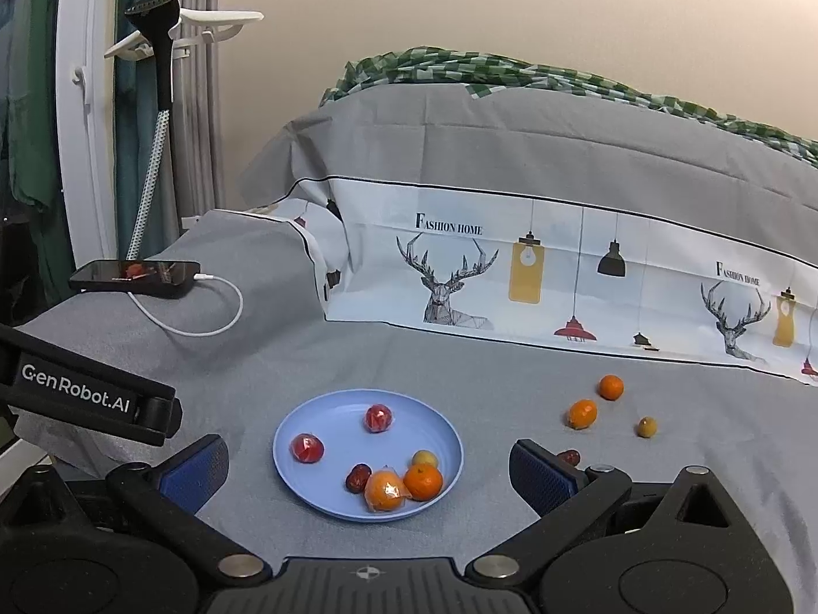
The orange at <423, 479> lies at roughly 39.6cm from the camera.
The true width of the orange at <423, 479> is 3.5cm.
Width-wise, the blue plate comes in at 19.8cm.
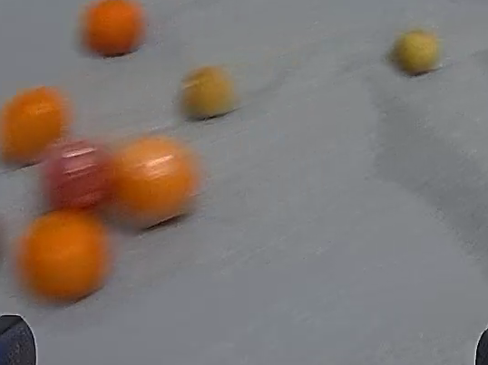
The orange at <63, 255> lies at roughly 26.5cm from the camera.
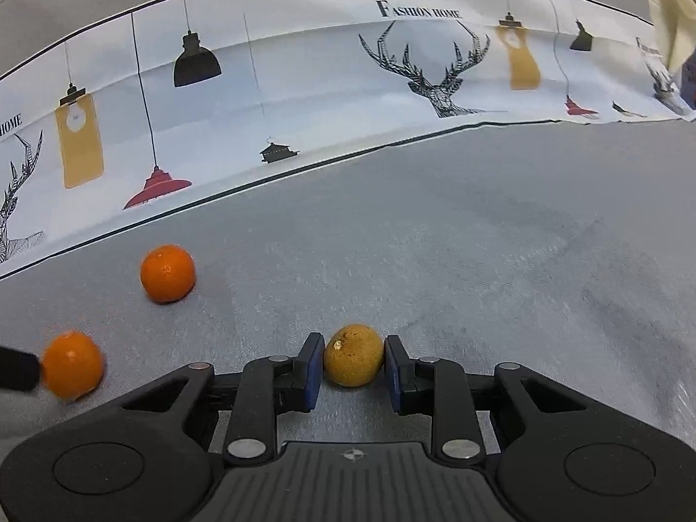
The small yellow round fruit at <354, 351> lies at roughly 13.0cm from the camera.
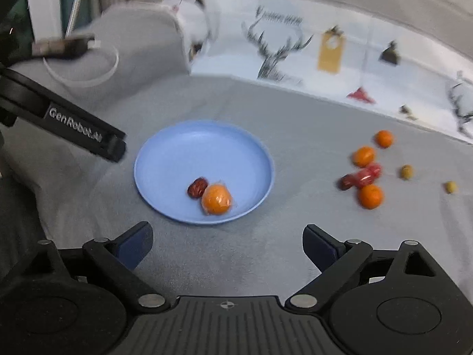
The orange at <371, 196> lies at roughly 34.3cm from the camera.
